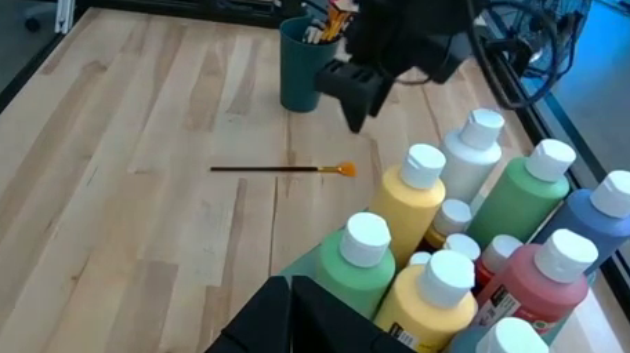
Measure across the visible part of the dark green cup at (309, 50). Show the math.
Physical size: about 11.9 cm
Endpoints: (309, 18), (309, 111)
Size in the image = 111 - 18 = 93 px
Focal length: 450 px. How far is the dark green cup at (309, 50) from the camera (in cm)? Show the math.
Distance from the camera = focal length * physical size / size in the image = 450 * 11.9 / 93 = 57.6 cm
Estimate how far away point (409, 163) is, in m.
0.322
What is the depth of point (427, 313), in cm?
26.1
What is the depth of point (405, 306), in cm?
26.6
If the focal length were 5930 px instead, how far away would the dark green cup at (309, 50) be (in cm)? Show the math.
Distance from the camera = focal length * physical size / size in the image = 5930 * 11.9 / 93 = 758.8 cm
